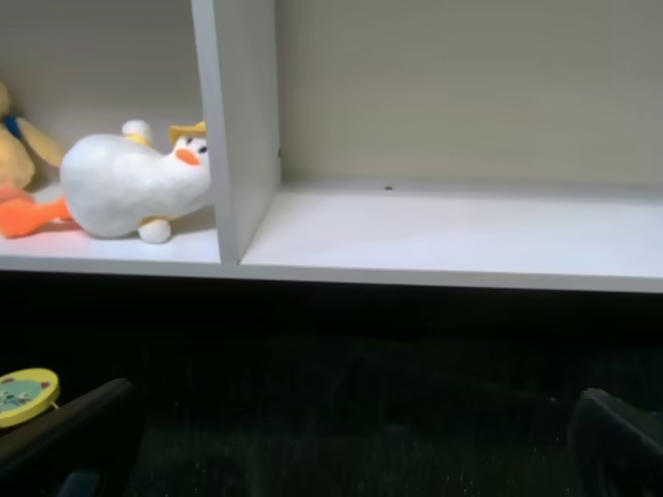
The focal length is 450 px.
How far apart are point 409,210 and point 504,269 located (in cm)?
11.8

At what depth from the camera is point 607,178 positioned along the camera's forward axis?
0.454 metres

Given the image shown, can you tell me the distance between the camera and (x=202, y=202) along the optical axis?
0.343 metres

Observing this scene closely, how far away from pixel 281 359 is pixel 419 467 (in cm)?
13.5

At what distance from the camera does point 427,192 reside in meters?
0.438

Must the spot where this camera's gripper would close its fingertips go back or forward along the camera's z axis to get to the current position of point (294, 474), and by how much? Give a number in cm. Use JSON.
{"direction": "forward", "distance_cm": 17.0}

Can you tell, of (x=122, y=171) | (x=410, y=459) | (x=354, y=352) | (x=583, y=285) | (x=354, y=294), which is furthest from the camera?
(x=354, y=294)

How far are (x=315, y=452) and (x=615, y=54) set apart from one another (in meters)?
0.429

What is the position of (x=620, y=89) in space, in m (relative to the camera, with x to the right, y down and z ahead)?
(0.277, -0.152, 0.416)

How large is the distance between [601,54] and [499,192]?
155mm

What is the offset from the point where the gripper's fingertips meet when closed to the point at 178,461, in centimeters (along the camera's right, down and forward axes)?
(-9.9, 9.9, 18.1)

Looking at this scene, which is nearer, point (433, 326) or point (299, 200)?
point (433, 326)

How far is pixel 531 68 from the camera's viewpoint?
0.416m

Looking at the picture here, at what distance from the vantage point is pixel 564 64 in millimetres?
411

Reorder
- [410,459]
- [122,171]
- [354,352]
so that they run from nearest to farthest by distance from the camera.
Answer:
[410,459], [122,171], [354,352]

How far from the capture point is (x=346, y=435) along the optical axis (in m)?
0.293

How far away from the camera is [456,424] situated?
0.970ft

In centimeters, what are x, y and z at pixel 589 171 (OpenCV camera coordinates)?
(26.6, -7.9, 45.2)

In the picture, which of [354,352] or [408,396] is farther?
[354,352]

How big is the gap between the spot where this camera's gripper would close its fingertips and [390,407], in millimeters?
229

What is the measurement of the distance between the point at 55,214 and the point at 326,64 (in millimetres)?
265

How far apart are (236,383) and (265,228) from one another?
121 millimetres

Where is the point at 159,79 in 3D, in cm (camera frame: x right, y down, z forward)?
(-15.9, -15.7, 43.0)

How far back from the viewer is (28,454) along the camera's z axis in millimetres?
69

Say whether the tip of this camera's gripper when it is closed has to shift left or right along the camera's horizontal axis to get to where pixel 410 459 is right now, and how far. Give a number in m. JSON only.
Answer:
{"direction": "right", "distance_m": 0.043}

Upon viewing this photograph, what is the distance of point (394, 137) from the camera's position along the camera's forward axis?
45.7cm

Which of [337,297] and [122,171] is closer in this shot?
[122,171]
